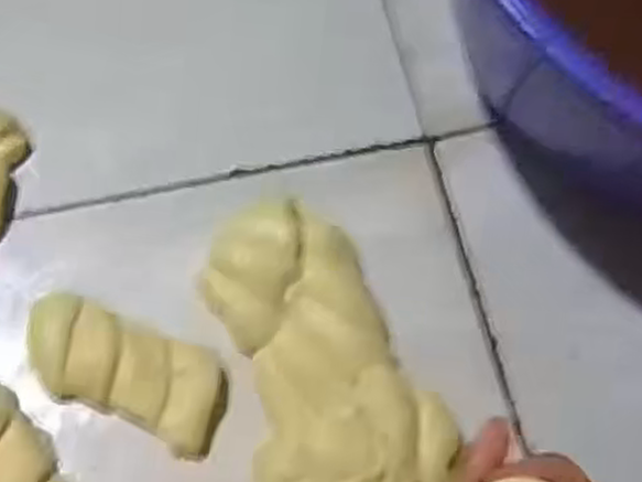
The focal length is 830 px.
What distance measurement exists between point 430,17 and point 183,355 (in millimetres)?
271

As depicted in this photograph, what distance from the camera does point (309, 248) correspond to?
18.65 inches

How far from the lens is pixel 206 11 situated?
2.590ft

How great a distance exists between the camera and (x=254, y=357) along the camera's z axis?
456 millimetres

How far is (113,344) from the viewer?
0.444m

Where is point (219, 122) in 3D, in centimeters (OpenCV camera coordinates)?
(-10.0, -10.9, 80.5)

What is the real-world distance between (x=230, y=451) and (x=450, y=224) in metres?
0.189

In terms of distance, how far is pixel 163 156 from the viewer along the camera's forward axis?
779 millimetres

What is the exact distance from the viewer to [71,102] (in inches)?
28.55

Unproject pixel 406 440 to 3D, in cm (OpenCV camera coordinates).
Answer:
(4.3, 10.5, 43.2)

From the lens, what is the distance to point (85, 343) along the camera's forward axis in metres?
0.440

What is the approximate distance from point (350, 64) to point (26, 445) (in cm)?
52.6

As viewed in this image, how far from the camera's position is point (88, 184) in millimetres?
736

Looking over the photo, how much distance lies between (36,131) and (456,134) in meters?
0.363

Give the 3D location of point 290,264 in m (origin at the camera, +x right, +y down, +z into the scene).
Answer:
(-0.019, 0.014, 0.471)

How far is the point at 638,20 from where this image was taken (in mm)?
760
